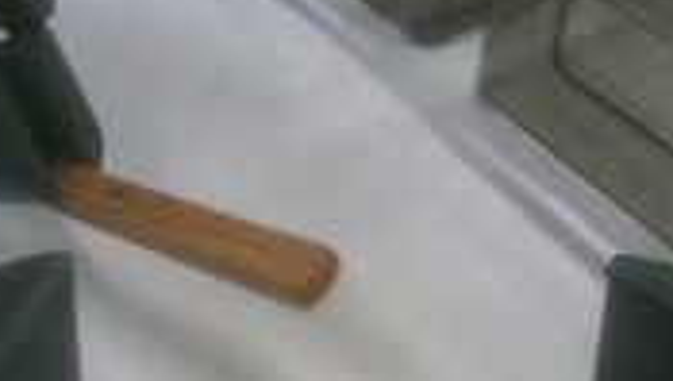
Input: Looking from the camera, how much further away is the surface at [251, 55] than the surface at [86, 252], in millimetres?
Output: The surface at [251, 55] is 76 millimeters farther back.
Input: Looking at this photo, is the surface at [221, 221] farther from the camera than the surface at [178, 48]? True or false?
Output: false
Input: From the camera's viewpoint, is the surface at [209, 255] closer in than the surface at [182, 167]? True or false?
Output: true
Input: Give me the range from the camera to the surface at [544, 9]. Answer in millimetres.
Output: 262 millimeters or so.
Input: If I drew a straight line from the surface at [178, 48] to the surface at [86, 252], how long would it be, in millimetres?
Output: About 107 millimeters apart.
